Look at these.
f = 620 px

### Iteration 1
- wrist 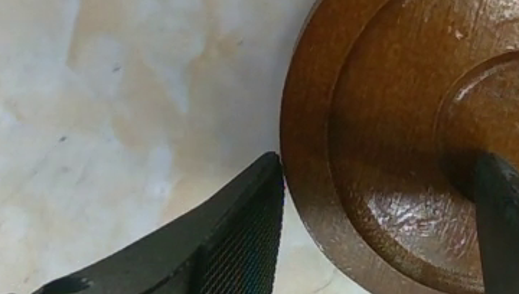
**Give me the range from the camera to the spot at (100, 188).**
165 millimetres

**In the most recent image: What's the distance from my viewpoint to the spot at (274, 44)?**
142 millimetres

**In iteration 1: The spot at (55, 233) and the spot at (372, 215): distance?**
81 millimetres


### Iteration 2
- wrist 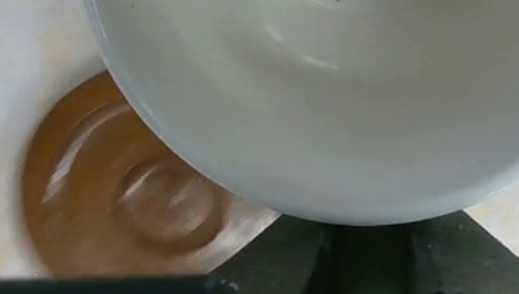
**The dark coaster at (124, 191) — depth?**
248 millimetres


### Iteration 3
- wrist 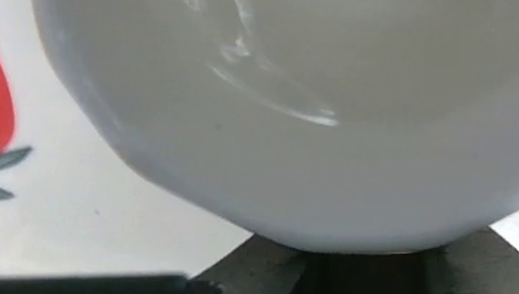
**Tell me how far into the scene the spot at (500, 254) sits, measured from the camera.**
85 millimetres


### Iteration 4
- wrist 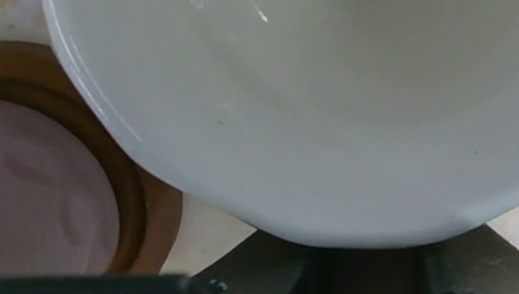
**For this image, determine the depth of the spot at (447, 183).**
83 millimetres

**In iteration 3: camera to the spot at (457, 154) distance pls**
84 millimetres

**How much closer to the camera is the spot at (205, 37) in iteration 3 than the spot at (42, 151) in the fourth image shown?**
112 millimetres

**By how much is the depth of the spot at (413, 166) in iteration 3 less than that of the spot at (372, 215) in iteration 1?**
63 millimetres

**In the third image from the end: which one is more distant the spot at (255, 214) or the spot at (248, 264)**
the spot at (255, 214)

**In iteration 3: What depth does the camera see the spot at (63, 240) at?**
233 millimetres

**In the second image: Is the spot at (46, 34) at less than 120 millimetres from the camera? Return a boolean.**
false

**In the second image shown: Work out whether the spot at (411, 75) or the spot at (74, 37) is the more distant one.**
the spot at (74, 37)

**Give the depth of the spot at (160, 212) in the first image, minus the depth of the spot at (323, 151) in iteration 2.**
68 millimetres

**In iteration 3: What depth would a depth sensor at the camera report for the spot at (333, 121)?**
90 millimetres

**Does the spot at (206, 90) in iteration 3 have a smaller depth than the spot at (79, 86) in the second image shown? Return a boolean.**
true

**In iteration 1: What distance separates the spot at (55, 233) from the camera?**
172 millimetres

